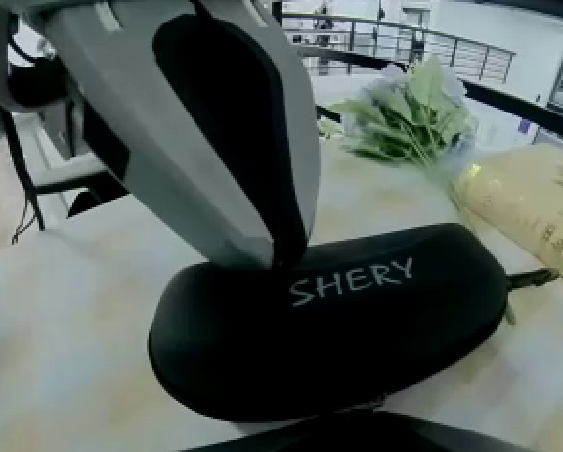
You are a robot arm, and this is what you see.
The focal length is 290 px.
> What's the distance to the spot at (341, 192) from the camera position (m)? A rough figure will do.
The camera is 0.25 m from the spot at (341, 192).
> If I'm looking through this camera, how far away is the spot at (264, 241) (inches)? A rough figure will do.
The camera is 4 in from the spot at (264, 241).
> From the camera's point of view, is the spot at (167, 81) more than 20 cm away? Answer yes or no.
No
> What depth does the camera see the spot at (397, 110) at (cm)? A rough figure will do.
27 cm.
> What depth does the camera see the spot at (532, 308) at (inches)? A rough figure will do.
Estimated at 5 in.
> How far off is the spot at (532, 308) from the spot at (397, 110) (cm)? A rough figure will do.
22 cm
